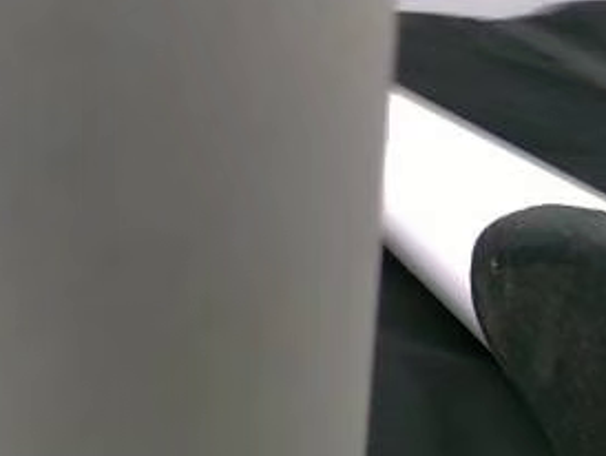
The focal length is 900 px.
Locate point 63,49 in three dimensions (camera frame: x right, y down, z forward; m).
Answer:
(-0.012, -0.009, 0.042)

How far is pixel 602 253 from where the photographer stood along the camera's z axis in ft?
0.267

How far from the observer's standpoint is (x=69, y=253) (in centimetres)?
4.6

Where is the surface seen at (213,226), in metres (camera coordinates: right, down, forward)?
(-0.005, 0.000, 0.052)

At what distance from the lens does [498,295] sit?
0.092 m

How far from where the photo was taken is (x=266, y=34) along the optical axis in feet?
0.171

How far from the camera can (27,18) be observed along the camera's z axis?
0.135 feet

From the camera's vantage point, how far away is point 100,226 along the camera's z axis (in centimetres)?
4.6

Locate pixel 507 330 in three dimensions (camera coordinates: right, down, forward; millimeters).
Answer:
(19, 10, 91)

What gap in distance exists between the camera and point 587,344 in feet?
0.258

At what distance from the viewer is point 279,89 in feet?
0.179

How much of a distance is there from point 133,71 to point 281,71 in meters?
0.012

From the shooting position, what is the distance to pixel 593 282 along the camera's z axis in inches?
3.15
